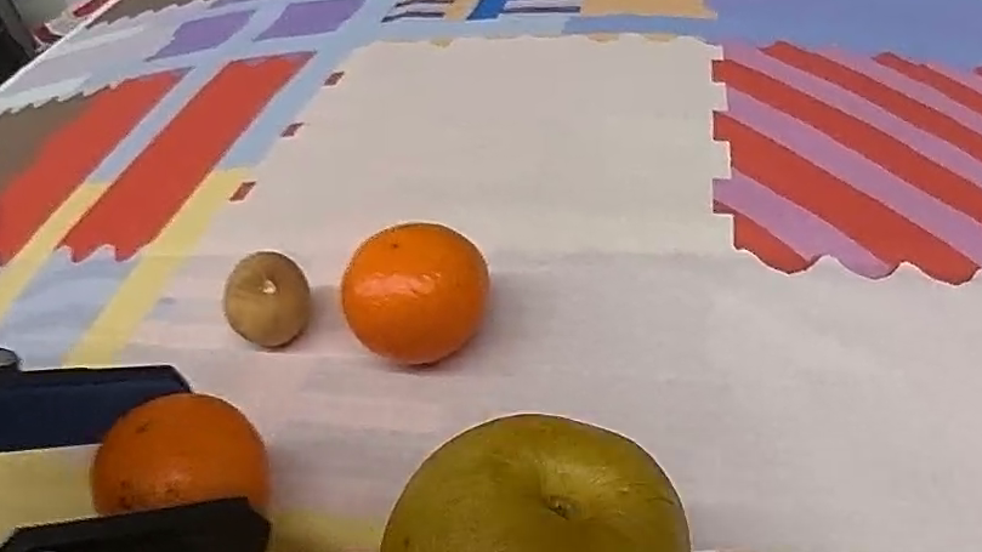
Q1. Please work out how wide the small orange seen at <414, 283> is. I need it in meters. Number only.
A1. 0.039

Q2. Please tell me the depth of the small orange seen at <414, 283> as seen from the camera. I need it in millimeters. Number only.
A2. 186

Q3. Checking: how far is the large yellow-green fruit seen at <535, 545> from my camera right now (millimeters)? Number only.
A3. 93

